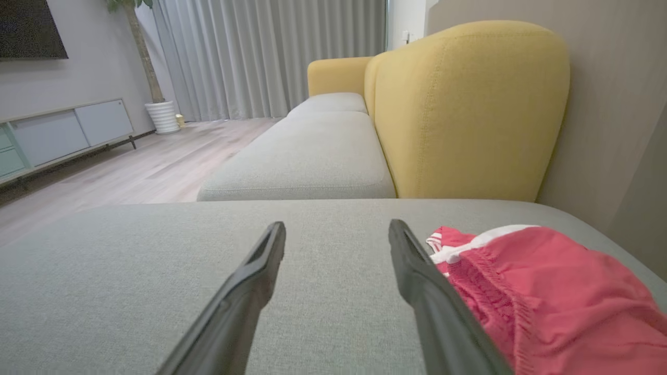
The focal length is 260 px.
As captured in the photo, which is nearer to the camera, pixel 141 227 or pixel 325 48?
pixel 141 227

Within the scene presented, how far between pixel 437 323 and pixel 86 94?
349.6cm

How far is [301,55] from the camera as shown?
11.153 feet

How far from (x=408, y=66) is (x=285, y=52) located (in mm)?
3337

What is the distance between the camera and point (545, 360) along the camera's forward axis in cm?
16.2

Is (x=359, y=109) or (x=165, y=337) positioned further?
(x=359, y=109)

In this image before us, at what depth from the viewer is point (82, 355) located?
0.792 ft

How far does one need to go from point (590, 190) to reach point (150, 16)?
453.6 centimetres

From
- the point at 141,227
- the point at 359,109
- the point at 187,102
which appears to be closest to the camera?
the point at 141,227

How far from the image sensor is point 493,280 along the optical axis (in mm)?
203

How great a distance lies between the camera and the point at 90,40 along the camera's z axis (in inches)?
93.20

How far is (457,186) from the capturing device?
1.908 ft

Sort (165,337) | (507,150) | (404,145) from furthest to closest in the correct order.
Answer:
(404,145)
(507,150)
(165,337)

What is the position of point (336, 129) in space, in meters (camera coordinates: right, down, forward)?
(0.011, -0.326, 1.069)

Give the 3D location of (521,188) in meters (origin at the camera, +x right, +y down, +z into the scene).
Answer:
(0.430, -0.044, 0.577)

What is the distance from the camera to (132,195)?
154.5 centimetres

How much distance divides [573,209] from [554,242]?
1.251 ft

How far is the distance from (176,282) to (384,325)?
0.841 feet

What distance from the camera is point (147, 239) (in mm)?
409

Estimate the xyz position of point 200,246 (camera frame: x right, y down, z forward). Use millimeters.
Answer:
(-198, 57, 378)

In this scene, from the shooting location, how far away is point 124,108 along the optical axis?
7.866 feet

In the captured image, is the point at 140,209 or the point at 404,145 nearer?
the point at 140,209

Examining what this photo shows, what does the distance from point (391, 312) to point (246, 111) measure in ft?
13.29
